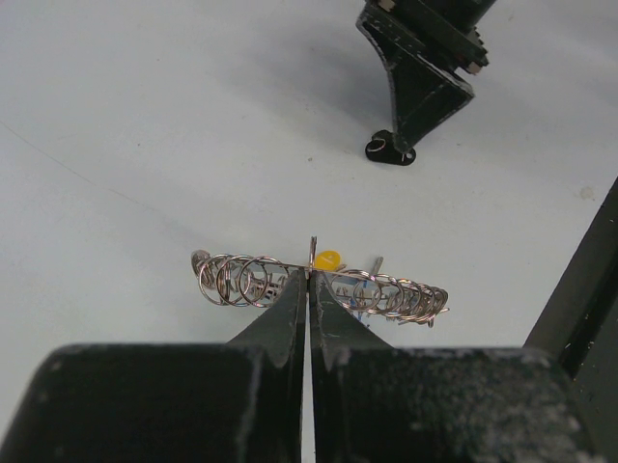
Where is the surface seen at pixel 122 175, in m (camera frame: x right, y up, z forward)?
(-0.193, 0.060, 0.381)

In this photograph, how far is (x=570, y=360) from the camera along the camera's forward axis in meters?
0.308

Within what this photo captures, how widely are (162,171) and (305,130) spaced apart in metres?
0.150

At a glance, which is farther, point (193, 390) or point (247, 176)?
point (247, 176)

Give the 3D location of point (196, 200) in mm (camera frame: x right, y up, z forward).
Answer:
(-113, 33, 367)

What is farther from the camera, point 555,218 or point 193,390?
point 555,218

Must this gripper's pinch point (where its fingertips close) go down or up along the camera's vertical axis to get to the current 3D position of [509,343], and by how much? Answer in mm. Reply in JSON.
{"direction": "down", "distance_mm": 73}

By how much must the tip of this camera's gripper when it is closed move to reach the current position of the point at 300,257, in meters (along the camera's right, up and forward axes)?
(-0.009, -0.003, 0.194)

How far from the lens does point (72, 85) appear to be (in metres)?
0.416

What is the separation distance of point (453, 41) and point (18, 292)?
42.9 centimetres

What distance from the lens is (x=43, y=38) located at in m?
0.437

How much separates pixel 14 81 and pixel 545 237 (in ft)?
1.897

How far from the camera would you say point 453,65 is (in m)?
0.269

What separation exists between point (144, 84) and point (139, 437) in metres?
0.454

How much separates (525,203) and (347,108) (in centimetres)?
19.3

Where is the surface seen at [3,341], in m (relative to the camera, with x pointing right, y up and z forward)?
(-0.282, -0.098, 0.341)

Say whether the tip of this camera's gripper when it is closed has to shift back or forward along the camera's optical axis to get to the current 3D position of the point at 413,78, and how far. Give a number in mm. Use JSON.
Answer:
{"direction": "forward", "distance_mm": 127}

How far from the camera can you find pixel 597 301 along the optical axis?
31.8 centimetres

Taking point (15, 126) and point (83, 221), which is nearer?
point (83, 221)

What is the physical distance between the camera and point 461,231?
0.340 metres

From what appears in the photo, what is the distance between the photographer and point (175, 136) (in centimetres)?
38.9

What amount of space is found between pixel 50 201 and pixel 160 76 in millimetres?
174

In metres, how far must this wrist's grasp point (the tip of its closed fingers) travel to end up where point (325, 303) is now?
0.041

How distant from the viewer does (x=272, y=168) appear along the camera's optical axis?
0.370 meters

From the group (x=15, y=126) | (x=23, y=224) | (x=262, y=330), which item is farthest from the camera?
(x=15, y=126)

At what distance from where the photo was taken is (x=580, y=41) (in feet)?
1.254

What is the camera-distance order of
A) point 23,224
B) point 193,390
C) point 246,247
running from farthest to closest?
point 23,224 > point 246,247 > point 193,390
